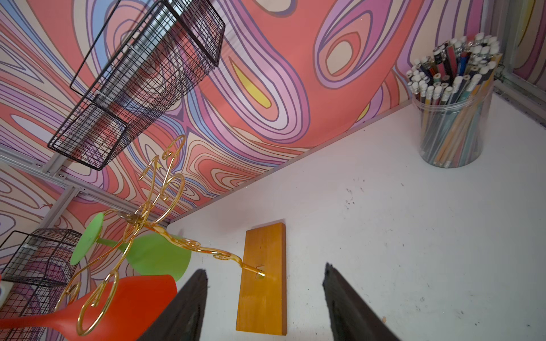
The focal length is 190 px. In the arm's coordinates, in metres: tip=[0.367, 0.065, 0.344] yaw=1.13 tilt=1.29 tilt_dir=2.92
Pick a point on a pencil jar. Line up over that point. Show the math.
Pencil jar: pixel (452, 123)
Where the gripper would land: (388, 332)
Offset right in the picture ≈ 0.196 m
Offset up in the picture ≈ 0.210 m
Picture right, in the arm's axes = (cos(yaw), sin(yaw)) = (cos(1.13), sin(1.13)) = (0.427, 0.904)
Picture up, in the arm's axes = (-sin(yaw), cos(yaw)) = (-0.904, 0.427)
Move = offset right × picture right + offset up × picture up = 0.196 × (0.427, 0.904) + 0.210 × (-0.904, 0.427) = (-0.106, 0.267) m
Target = tip + move = (0.367, 0.065) + (-0.106, 0.267) = (0.261, 0.332) m
Distance to move = √((-0.106)² + 0.267²) = 0.287 m
Already lined up (within 0.02 m)? 0.287 ≥ 0.02, so no
